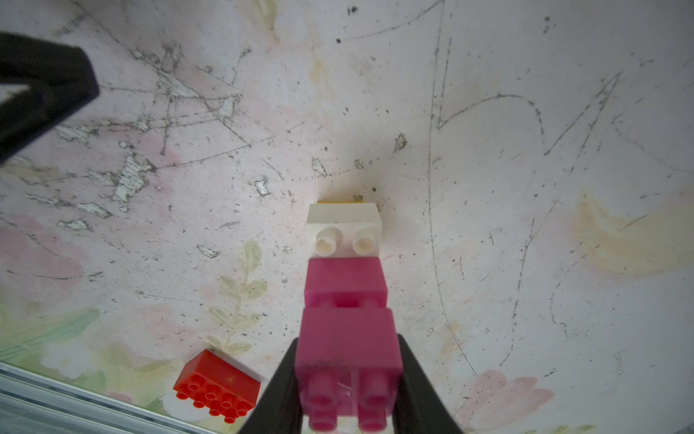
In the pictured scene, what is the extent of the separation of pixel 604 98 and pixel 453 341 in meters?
0.195

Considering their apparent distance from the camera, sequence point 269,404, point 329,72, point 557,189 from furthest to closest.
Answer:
1. point 557,189
2. point 329,72
3. point 269,404

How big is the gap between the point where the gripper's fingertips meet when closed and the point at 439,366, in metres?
0.189

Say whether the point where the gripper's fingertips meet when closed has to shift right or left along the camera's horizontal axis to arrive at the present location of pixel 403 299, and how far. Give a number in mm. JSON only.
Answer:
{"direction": "right", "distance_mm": 48}

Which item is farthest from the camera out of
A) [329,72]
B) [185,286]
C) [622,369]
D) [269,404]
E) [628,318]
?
[622,369]

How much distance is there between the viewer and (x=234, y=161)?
0.146m

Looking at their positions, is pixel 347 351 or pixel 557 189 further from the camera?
pixel 557 189

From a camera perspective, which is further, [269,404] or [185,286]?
[185,286]

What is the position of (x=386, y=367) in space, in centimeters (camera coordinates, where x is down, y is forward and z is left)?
(4.2, 7.2, -1.3)

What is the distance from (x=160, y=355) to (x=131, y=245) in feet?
0.352

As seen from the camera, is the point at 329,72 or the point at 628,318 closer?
the point at 329,72

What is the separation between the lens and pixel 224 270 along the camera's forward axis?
0.179 m

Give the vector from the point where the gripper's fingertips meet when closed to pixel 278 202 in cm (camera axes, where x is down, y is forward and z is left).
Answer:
(-5.7, 6.2, 4.3)

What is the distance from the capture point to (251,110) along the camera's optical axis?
0.135m

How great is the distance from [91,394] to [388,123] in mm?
352

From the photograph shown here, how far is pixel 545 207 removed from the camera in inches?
6.56

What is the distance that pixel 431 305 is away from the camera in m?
0.200

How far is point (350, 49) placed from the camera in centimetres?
12.4

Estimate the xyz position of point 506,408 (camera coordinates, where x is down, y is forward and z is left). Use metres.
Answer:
(0.203, 0.270, -0.181)

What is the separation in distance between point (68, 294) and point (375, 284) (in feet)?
0.780

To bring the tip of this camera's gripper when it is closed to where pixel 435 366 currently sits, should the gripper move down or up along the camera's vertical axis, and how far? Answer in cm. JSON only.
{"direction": "down", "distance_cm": 8.7}

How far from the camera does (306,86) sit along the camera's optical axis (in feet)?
0.429

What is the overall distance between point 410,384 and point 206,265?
16.0 cm

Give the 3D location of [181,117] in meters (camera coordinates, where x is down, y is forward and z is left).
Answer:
(-0.049, 0.135, 0.090)

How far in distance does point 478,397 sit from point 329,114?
30.4 cm

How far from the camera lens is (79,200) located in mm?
152

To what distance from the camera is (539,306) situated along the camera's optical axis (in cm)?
20.5
